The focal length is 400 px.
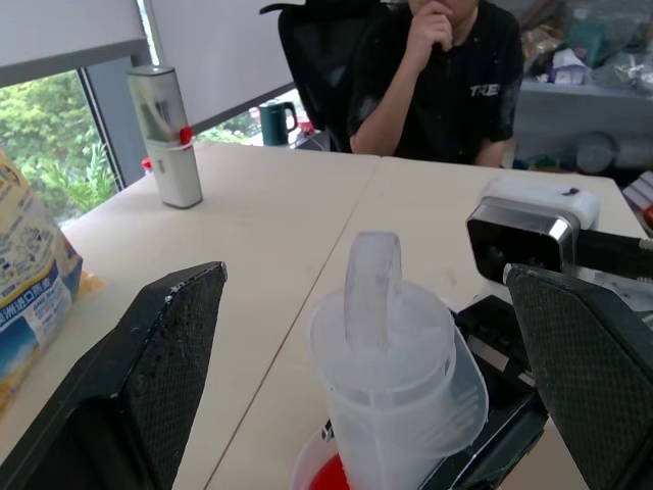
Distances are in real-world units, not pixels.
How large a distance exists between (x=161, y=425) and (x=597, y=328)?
0.246ft

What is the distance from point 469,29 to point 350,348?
94.1 cm

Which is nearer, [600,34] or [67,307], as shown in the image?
[67,307]

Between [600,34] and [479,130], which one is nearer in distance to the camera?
[479,130]

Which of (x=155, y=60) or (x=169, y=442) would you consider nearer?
(x=169, y=442)

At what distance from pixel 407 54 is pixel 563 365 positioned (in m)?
0.86

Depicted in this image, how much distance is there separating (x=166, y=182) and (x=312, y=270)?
0.867 feet

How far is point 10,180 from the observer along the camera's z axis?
31.0 cm

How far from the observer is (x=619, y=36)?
1.25m

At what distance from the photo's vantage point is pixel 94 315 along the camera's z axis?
41.9 centimetres

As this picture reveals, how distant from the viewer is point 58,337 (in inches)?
15.56

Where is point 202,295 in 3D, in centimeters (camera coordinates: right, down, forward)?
(-2.7, 1.0, 8.6)

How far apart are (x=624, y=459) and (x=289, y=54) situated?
117.5 cm

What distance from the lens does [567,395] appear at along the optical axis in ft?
0.25

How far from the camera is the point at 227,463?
288 mm

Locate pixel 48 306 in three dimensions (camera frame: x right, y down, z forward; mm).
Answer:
(-245, 52, 349)

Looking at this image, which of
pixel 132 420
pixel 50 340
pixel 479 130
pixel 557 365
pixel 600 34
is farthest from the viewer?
pixel 600 34

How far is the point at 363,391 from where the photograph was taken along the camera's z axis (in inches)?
4.38

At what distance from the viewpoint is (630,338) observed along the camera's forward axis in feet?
0.21

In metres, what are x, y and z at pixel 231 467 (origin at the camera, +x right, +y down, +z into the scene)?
(-0.069, 0.158, 0.287)

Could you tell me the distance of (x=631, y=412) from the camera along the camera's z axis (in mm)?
61

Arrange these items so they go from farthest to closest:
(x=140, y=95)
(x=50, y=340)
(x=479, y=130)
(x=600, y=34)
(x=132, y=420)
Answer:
(x=600, y=34), (x=479, y=130), (x=140, y=95), (x=50, y=340), (x=132, y=420)

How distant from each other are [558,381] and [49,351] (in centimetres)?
44.1
